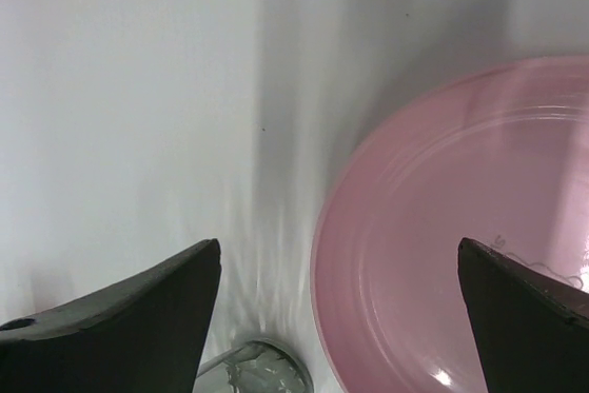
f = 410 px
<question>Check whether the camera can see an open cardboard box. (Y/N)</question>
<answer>N.</answer>
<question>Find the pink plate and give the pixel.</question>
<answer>x=515, y=199</answer>
